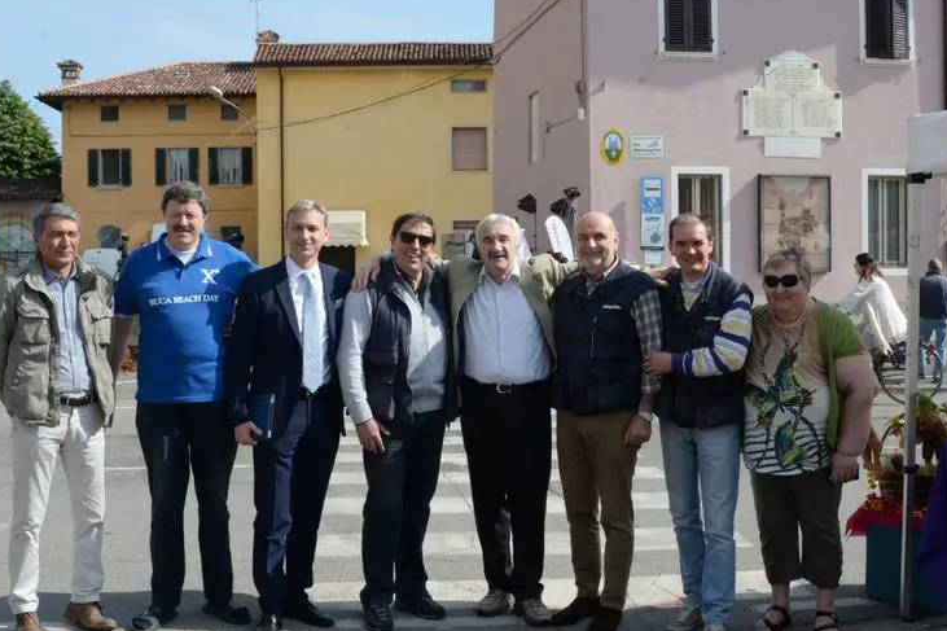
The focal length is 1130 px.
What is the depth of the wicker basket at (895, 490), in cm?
554.7
